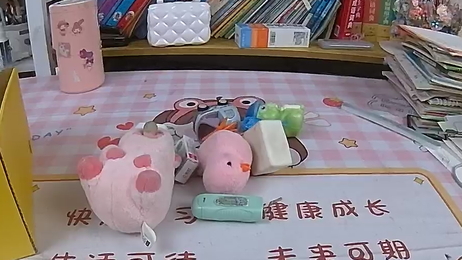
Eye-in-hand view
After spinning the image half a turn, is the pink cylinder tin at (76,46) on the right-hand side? yes
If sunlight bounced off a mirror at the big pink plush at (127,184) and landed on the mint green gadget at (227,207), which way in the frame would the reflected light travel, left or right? right
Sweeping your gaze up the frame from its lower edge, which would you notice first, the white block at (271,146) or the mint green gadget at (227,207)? the mint green gadget
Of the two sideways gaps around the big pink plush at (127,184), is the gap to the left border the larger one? no
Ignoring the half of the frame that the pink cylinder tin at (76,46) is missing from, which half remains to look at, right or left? left
